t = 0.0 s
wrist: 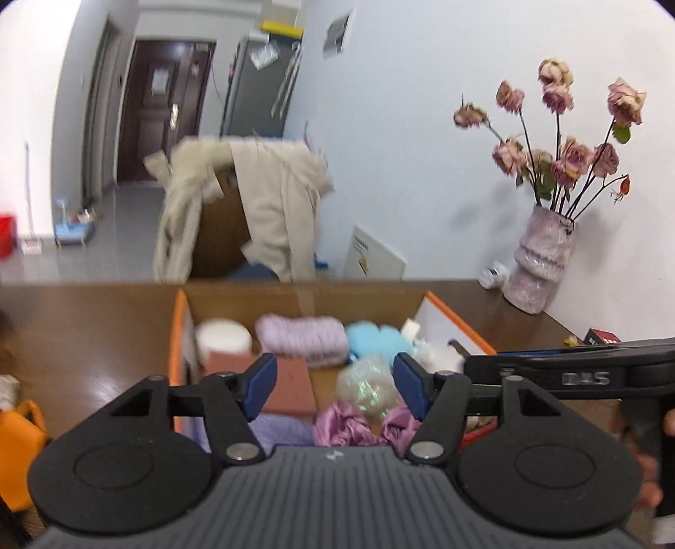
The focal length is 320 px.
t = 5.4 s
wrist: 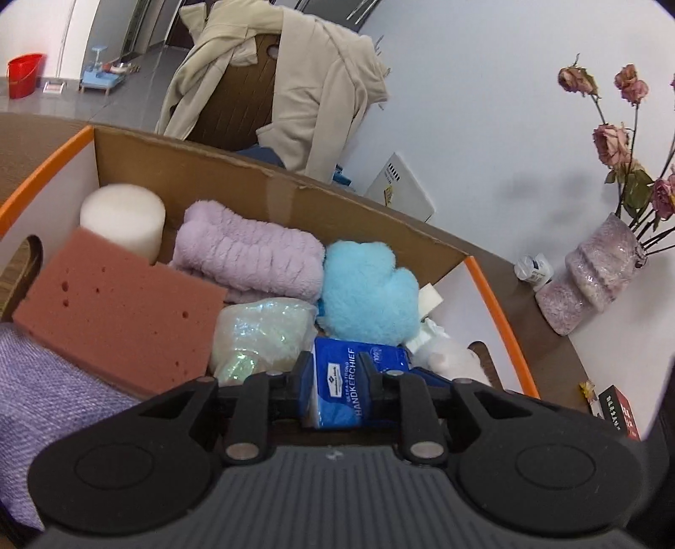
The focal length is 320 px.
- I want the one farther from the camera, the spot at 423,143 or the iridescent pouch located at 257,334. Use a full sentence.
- Of the two, the spot at 423,143 and the iridescent pouch located at 257,334, the farther is the spot at 423,143.
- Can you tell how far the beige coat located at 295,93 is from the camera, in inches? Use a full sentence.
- The estimated depth of the beige coat located at 295,93 from the camera is 27.2 in.
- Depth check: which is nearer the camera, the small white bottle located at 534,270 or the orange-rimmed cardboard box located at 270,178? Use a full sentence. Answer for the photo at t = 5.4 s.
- Comparing the small white bottle located at 534,270 and the orange-rimmed cardboard box located at 270,178, the smaller distance from the camera belongs to the orange-rimmed cardboard box.
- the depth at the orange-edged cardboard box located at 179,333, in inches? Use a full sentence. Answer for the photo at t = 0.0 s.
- The orange-edged cardboard box located at 179,333 sits 9.7 in from the camera.
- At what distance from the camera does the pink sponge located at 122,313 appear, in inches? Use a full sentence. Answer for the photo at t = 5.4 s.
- From where the picture was taken, the pink sponge located at 122,313 is about 4.8 in away.
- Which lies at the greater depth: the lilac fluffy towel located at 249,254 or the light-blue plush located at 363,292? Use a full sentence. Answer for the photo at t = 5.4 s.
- For the lilac fluffy towel located at 249,254 versus the light-blue plush located at 363,292, the deeper object is the light-blue plush.
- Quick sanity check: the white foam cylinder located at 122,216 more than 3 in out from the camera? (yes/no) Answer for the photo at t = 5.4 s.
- yes
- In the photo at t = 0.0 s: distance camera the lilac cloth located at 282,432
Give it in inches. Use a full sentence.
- Seen from the camera, the lilac cloth located at 282,432 lies at a depth of 8.5 in.
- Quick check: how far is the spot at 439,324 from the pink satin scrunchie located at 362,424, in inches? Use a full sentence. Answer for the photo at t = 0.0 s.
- distance from the spot at 439,324 to the pink satin scrunchie located at 362,424 is roughly 8.4 in
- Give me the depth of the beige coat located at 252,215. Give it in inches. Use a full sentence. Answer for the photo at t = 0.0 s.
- From where the picture was taken, the beige coat located at 252,215 is about 36.7 in away.
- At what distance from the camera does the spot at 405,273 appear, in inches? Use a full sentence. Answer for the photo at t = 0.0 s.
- In camera coordinates, the spot at 405,273 has a depth of 47.6 in.
